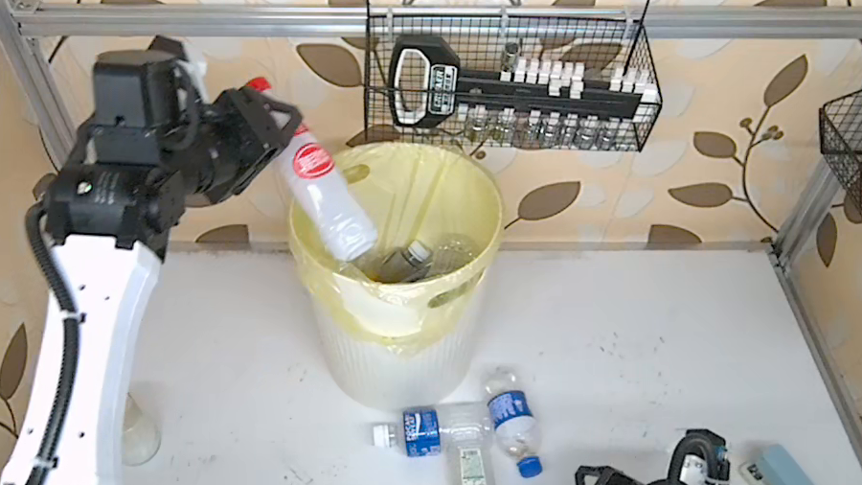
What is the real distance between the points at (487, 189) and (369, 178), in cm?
17.7
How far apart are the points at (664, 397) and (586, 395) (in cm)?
11.3
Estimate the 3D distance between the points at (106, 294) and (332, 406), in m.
0.593
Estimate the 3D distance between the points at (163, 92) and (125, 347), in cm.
20.2
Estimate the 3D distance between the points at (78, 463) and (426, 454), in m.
0.555
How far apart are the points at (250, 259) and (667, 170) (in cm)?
70.8
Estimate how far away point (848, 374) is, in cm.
110.6
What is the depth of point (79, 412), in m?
0.459
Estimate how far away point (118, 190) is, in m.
0.497
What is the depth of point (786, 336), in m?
1.112
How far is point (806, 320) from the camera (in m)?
1.180
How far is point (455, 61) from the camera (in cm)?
83.2
